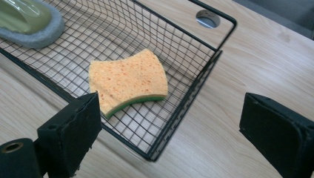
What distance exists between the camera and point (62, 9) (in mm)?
282

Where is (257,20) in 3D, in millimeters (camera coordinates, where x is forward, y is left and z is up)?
(324, -204, 139)

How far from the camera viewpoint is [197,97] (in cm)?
24.3

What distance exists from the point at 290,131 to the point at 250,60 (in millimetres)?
256

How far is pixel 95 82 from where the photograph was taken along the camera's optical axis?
205 mm

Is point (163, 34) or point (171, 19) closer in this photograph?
point (163, 34)

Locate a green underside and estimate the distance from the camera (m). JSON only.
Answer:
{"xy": [139, 99], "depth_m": 0.214}

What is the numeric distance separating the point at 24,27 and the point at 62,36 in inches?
1.92

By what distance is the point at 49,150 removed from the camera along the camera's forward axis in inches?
2.32

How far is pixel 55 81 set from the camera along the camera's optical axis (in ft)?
0.748

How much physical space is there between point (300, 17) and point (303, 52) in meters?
1.289

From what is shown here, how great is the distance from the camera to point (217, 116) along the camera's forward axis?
23.3 cm

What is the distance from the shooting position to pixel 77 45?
25.6 centimetres

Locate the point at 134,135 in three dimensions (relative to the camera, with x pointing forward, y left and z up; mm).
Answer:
(212, 29, -61)

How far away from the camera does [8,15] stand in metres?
0.227

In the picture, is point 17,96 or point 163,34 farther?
point 163,34

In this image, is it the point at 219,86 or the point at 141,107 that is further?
the point at 219,86

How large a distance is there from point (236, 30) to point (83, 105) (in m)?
0.320
